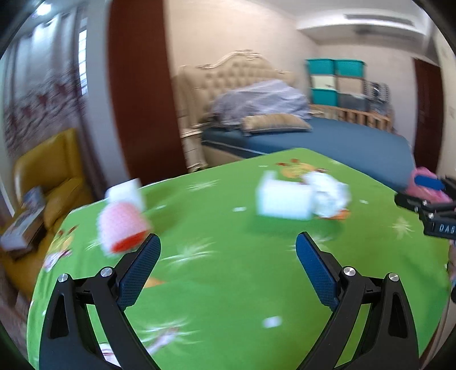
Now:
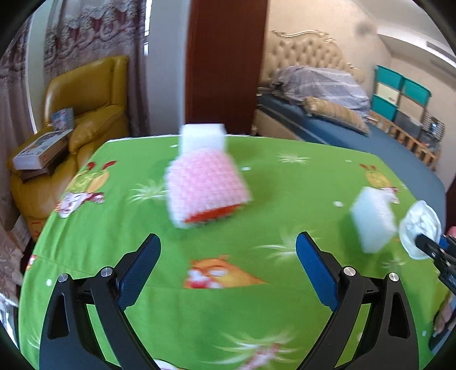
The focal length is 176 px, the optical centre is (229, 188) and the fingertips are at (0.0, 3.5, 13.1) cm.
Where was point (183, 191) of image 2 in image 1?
[107, 233]
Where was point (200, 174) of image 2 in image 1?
[114, 219]
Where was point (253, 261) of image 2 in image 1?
[157, 269]
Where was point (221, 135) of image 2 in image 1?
[134, 188]
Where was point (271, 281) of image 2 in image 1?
[170, 280]
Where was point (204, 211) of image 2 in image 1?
[120, 243]
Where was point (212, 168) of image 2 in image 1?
[119, 214]
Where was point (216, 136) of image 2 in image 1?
[129, 190]
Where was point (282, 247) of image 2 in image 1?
[178, 256]
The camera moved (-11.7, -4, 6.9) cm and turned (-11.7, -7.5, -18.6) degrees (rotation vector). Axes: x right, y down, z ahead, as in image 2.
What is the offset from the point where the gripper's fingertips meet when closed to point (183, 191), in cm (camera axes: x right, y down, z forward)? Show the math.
Same point in image 1: (107, 233)
Lens distortion: too large to triangulate
Depth ≈ 17.2 cm
Right of the camera = (x - centre x) · depth / focal length = (183 - 229) · 17.2 / 176 = -4.5 cm
Down from the camera = (y - centre y) · depth / focal length = (191 - 188) · 17.2 / 176 = 0.3 cm
Offset = (right, down, depth) - fingertips = (-4.5, 0.3, 17.2) - (0.0, 3.5, 13.1) = (-4.5, -3.2, 4.1) cm
Between the fingers? no
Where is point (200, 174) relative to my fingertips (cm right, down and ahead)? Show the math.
Same point in image 1: (114, 219)
Lens distortion: too large to triangulate
Depth ≈ 17.5 cm
Right of the camera = (x - centre x) · depth / focal length = (200 - 229) · 17.5 / 176 = -2.9 cm
Down from the camera = (y - centre y) · depth / focal length = (174 - 188) · 17.5 / 176 = -1.4 cm
Offset = (right, down, depth) - fingertips = (-2.9, -1.4, 17.5) - (0.0, 3.5, 13.1) = (-2.9, -4.9, 4.4) cm
Between the fingers? no
